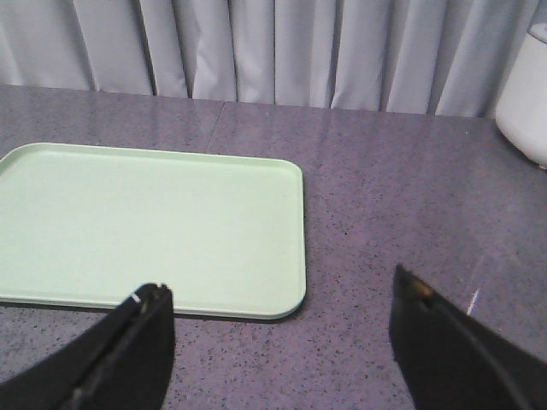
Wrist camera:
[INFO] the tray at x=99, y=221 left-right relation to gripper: left
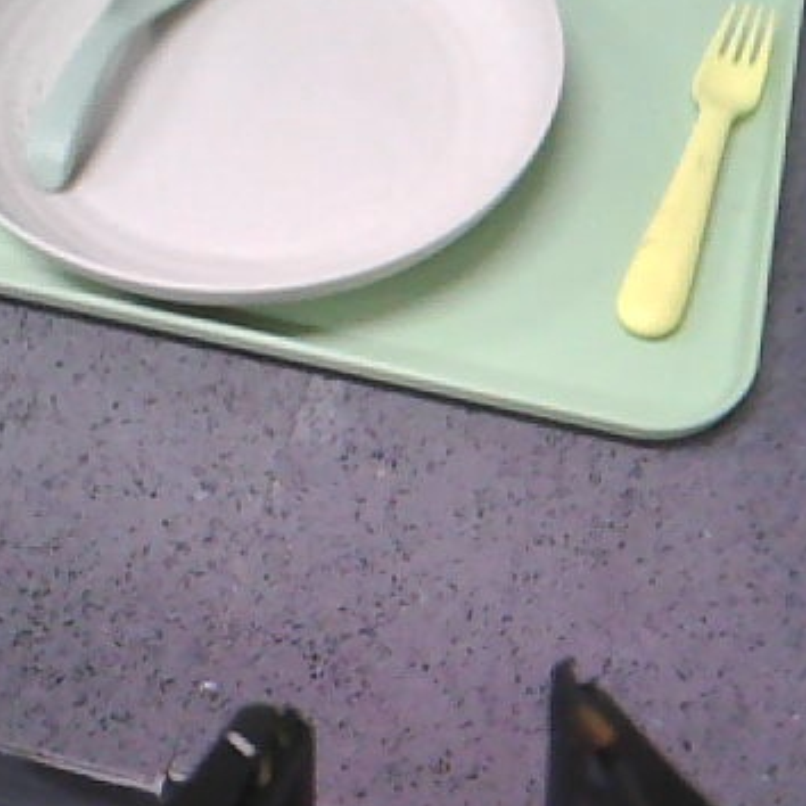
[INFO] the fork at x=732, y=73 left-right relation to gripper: right
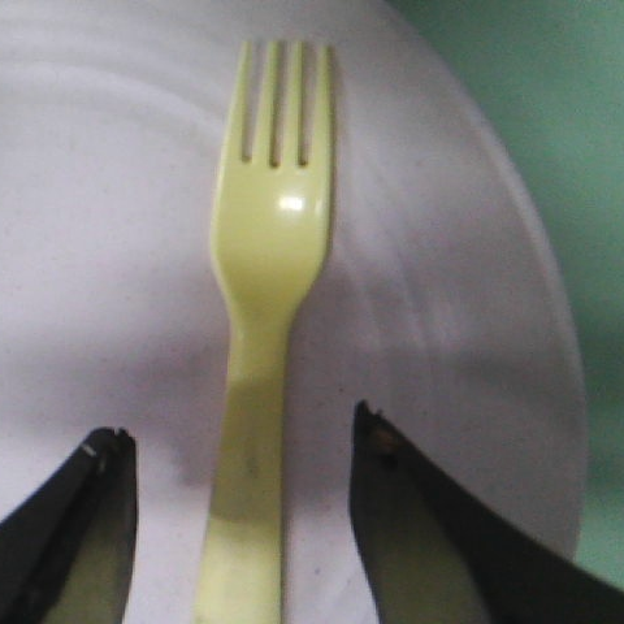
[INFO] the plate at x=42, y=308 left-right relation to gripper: left
